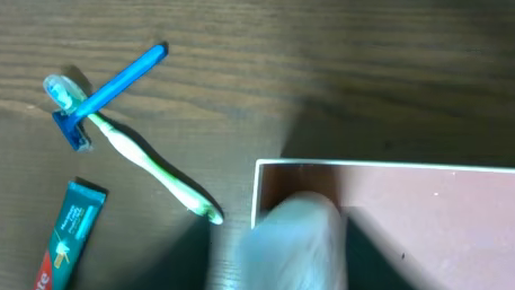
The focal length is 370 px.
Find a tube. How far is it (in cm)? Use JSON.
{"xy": [86, 198], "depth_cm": 30.2}
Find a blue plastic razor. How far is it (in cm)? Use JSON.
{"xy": [68, 121], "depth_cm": 30.7}
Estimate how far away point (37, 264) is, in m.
0.31
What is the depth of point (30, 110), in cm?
33.0
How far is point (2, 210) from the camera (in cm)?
32.0
